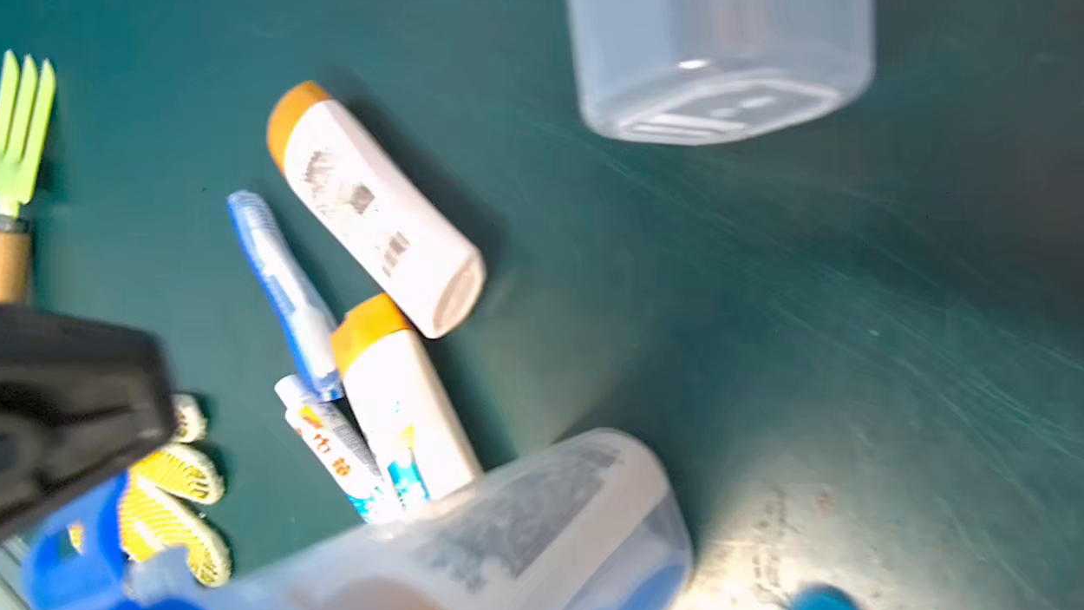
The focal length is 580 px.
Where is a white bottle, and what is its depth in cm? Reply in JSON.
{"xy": [421, 259], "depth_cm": 21.8}
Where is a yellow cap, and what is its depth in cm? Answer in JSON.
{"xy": [306, 94], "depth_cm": 24.7}
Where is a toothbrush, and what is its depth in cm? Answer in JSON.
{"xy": [294, 296], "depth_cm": 27.2}
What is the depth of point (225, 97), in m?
0.307
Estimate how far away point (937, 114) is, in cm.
16.2
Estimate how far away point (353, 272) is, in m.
0.271
